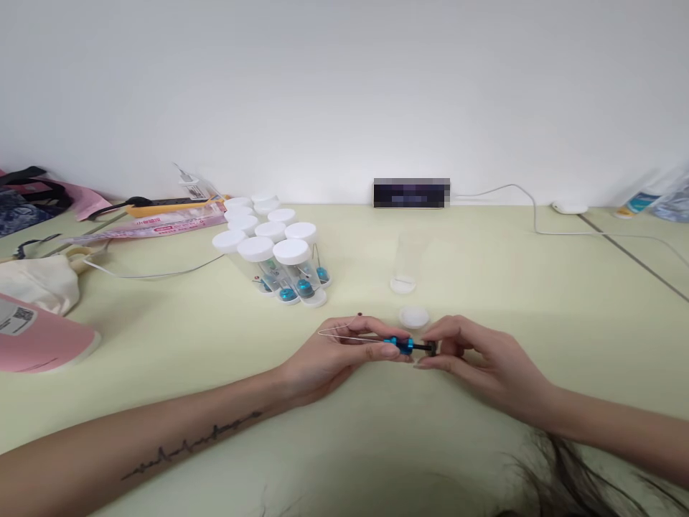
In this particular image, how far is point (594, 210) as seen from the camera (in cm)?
43.0

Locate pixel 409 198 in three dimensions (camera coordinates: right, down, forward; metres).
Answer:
(0.132, -0.161, 0.449)

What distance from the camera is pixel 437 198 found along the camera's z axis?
0.44 metres

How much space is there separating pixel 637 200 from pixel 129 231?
3.105ft

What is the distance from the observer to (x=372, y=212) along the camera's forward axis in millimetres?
442

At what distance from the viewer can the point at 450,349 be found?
8.40 inches

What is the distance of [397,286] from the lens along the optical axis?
316 millimetres

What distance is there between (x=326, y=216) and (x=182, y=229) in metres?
0.30

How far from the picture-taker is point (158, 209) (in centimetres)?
53.8

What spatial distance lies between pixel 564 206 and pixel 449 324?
1.590ft

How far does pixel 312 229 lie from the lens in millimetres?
243

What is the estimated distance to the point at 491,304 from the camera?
0.30 metres

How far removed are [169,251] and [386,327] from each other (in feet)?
1.45

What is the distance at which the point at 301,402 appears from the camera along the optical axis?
8.15 inches

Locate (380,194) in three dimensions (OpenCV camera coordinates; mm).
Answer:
(74, -173, 454)

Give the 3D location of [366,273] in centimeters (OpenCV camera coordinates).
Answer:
(3.3, 3.0, 33.5)

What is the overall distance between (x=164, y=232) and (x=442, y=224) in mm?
543

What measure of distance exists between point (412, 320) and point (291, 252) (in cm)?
17.8
